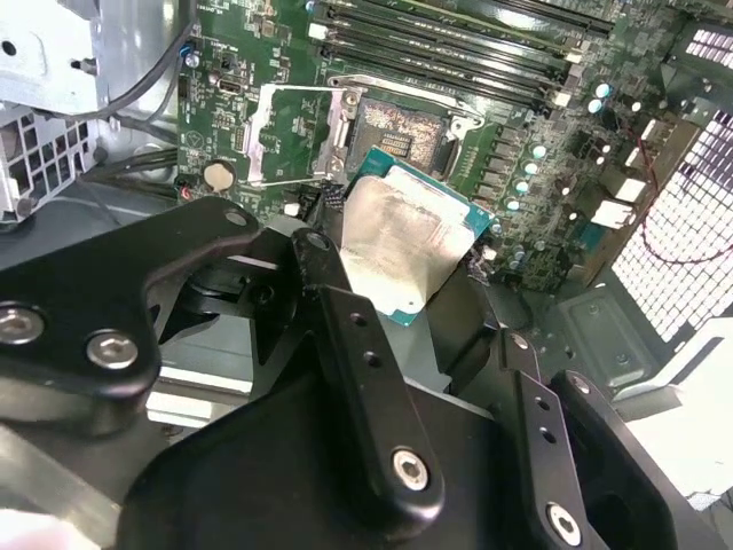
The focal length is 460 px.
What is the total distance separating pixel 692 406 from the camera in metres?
0.242

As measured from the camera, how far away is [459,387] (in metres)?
0.119

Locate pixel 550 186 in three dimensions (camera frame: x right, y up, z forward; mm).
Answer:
(130, 61, 317)

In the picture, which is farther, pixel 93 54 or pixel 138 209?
pixel 138 209

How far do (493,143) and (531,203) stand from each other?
0.056m

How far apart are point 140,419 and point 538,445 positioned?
0.065m

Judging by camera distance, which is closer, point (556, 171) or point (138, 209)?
point (556, 171)

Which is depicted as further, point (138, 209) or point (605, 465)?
point (138, 209)

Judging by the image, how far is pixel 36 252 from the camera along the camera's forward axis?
0.897 ft

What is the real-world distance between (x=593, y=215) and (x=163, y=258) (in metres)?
0.290

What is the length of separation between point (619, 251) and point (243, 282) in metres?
0.287

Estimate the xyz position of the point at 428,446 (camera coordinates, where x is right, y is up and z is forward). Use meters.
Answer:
(0.010, -0.026, 0.067)

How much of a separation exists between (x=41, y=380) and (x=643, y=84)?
0.332 meters

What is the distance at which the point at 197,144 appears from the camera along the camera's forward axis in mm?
306

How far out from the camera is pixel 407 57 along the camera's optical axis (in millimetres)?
269

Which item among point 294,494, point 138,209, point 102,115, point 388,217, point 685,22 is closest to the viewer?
point 294,494

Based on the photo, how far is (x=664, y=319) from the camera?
25.7 cm

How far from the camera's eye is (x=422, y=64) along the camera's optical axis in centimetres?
27.2

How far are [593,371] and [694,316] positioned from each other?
2.40 inches

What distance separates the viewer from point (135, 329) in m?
0.065

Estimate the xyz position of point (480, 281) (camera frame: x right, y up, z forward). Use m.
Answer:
(0.037, -0.003, 0.144)

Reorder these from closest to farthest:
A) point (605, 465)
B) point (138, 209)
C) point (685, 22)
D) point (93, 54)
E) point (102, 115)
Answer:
point (605, 465) → point (93, 54) → point (102, 115) → point (685, 22) → point (138, 209)

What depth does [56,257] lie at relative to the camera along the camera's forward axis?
0.069m
